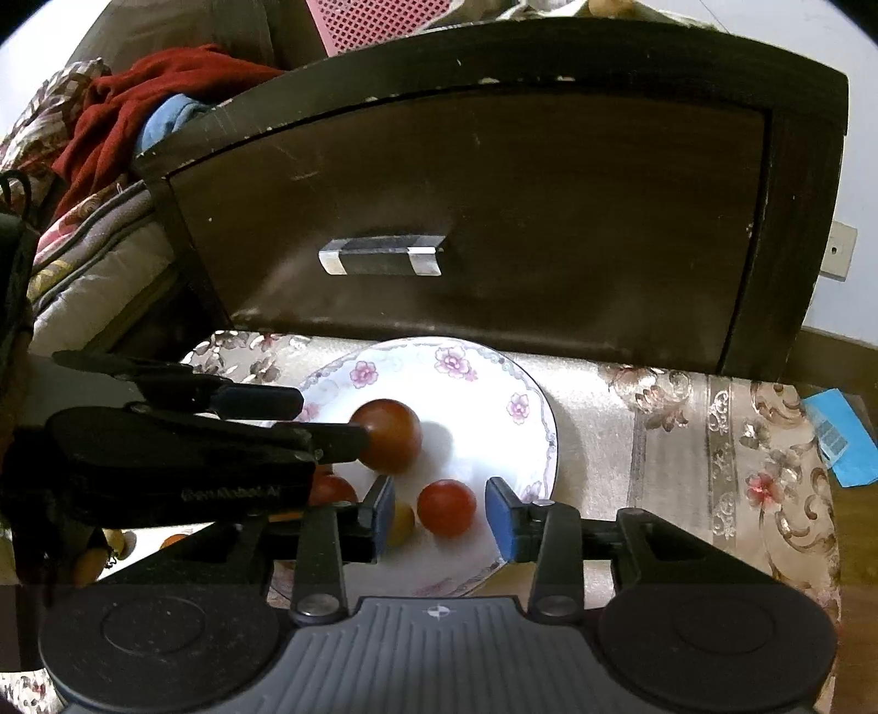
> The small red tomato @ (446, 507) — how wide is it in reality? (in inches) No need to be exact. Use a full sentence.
The small red tomato @ (446, 507) measures 1 in across.
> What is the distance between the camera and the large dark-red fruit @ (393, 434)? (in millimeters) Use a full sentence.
Relative to the camera, the large dark-red fruit @ (393, 434) sits at a depth of 208 mm.
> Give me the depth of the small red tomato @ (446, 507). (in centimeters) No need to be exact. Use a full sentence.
From the lens, the small red tomato @ (446, 507) is about 18 cm away.
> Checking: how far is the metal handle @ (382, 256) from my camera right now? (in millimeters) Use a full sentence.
The camera sees the metal handle @ (382, 256) at a depth of 244 mm.
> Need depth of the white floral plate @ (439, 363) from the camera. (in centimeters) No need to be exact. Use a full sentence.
The white floral plate @ (439, 363) is at a depth of 26 cm.
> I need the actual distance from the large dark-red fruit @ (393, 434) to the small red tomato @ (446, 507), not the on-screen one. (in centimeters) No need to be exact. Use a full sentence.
The estimated distance from the small red tomato @ (446, 507) to the large dark-red fruit @ (393, 434) is 5 cm.
